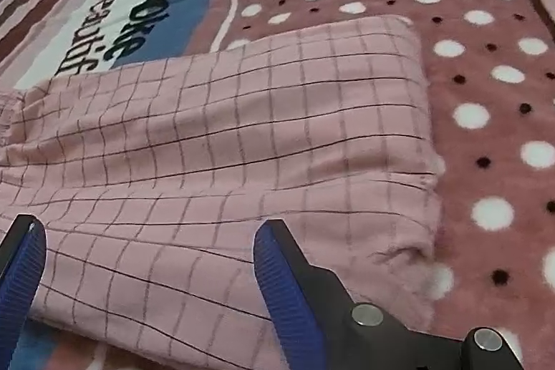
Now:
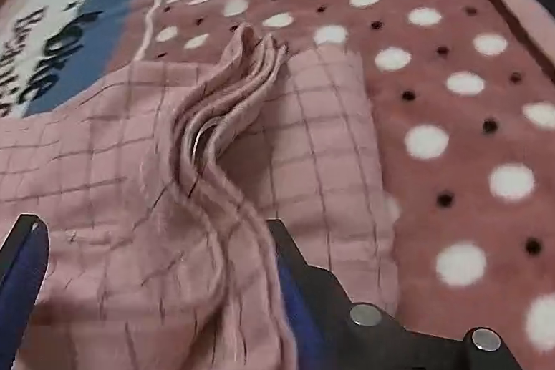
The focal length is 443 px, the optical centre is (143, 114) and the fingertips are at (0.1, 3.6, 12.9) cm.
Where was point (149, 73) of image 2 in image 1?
[234, 42]
